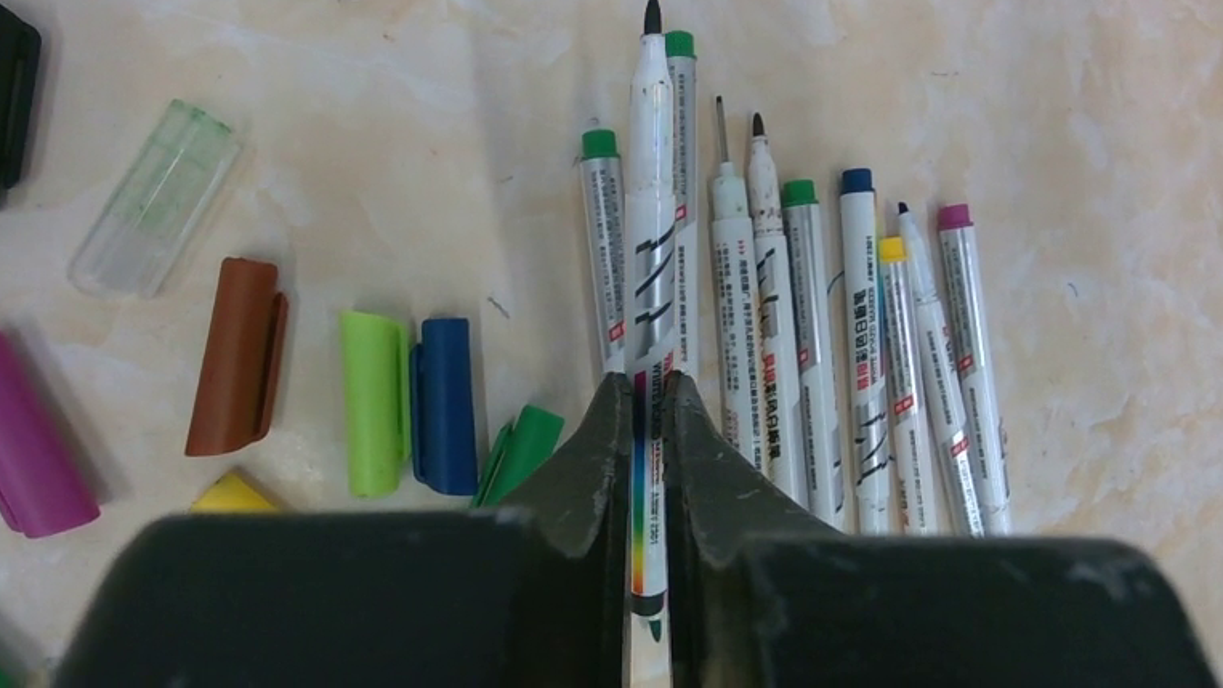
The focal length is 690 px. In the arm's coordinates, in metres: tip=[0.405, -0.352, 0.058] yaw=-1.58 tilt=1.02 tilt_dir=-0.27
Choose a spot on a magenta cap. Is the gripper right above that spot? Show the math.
Magenta cap: at (37, 488)
Where the gripper would land: (596, 388)
Offset right in the picture ≈ -0.115 m
Offset up in the picture ≈ -0.018 m
Picture right, in the arm's axes = (cos(yaw), sin(yaw)) = (cos(-1.58), sin(-1.58)) = (-0.009, -1.000)
Picture up, in the arm's axes = (-sin(yaw), cos(yaw)) = (1.000, -0.009)
Move = offset right × picture right + offset up × picture up = -0.115 × (-0.009, -1.000) + (-0.018) × (1.000, -0.009) = (-0.017, 0.115) m
Target = tip + move = (0.405, -0.352) + (-0.017, 0.115) = (0.388, -0.237) m
Distance to move = √((-0.017)² + 0.115²) = 0.116 m
Lined up (within 0.02 m)? 0.116 ≥ 0.02, so no
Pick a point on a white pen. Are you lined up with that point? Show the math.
White pen: at (935, 344)
Where the gripper would land: (596, 388)
Offset right in the picture ≈ 0.110 m
Offset up in the picture ≈ 0.013 m
Picture right, in the arm's axes = (cos(yaw), sin(yaw)) = (cos(-1.58), sin(-1.58)) = (-0.009, -1.000)
Picture up, in the arm's axes = (-sin(yaw), cos(yaw)) = (1.000, -0.009)
Move = offset right × picture right + offset up × picture up = 0.110 × (-0.009, -1.000) + 0.013 × (1.000, -0.009) = (0.012, -0.110) m
Target = tip + move = (0.405, -0.352) + (0.012, -0.110) = (0.417, -0.462) m
Distance to move = √(0.012² + (-0.110)²) = 0.111 m
Lined up (within 0.02 m)? 0.111 ≥ 0.02, so no
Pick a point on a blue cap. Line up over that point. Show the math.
Blue cap: at (443, 382)
Where the gripper would land: (596, 388)
Offset right in the picture ≈ -0.040 m
Offset up in the picture ≈ 0.002 m
Picture right, in the arm's axes = (cos(yaw), sin(yaw)) = (cos(-1.58), sin(-1.58)) = (-0.009, -1.000)
Picture up, in the arm's axes = (-sin(yaw), cos(yaw)) = (1.000, -0.009)
Move = offset right × picture right + offset up × picture up = -0.040 × (-0.009, -1.000) + 0.002 × (1.000, -0.009) = (0.002, 0.040) m
Target = tip + move = (0.405, -0.352) + (0.002, 0.040) = (0.407, -0.312) m
Distance to move = √(0.002² + 0.040²) = 0.040 m
Lined up to begin with (within 0.02 m)? 0.040 ≥ 0.02, so no
